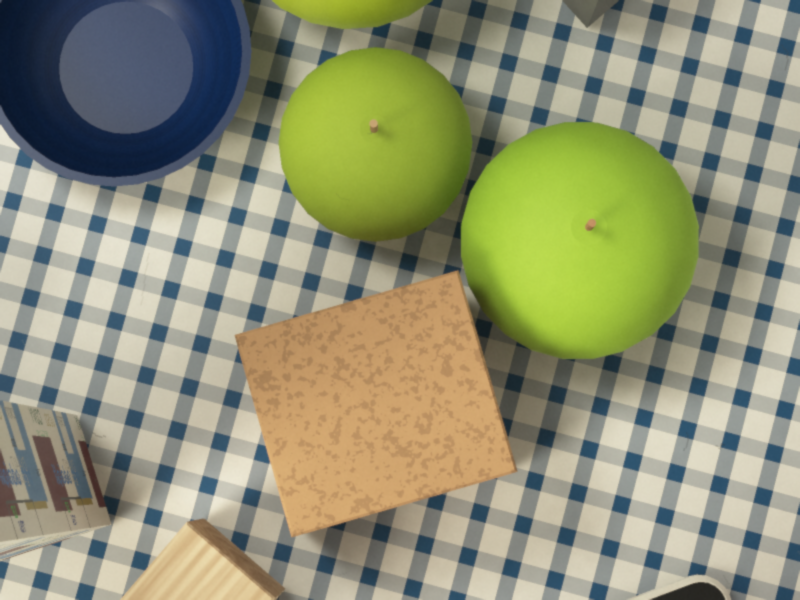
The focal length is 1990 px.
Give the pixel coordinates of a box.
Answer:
(375, 403)

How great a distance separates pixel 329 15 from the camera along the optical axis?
639 mm

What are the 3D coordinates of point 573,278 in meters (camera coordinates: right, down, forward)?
(0.053, -0.007, 0.609)

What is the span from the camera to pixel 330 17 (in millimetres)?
640

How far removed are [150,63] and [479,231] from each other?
0.137m

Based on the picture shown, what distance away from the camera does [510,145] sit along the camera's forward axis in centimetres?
63.7

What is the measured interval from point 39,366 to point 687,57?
0.245 metres

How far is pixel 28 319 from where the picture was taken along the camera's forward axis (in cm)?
67.7

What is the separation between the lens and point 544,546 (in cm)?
67.0

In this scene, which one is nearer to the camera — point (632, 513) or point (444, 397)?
point (444, 397)

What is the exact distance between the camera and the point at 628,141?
626mm

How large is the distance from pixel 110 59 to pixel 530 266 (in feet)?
0.561

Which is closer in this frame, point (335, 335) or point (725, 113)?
point (335, 335)

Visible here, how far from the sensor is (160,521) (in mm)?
671

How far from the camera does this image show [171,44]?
2.236ft

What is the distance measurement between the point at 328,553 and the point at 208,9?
0.188 m

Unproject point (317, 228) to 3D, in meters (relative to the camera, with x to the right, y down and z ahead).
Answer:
(-0.028, -0.024, 0.680)
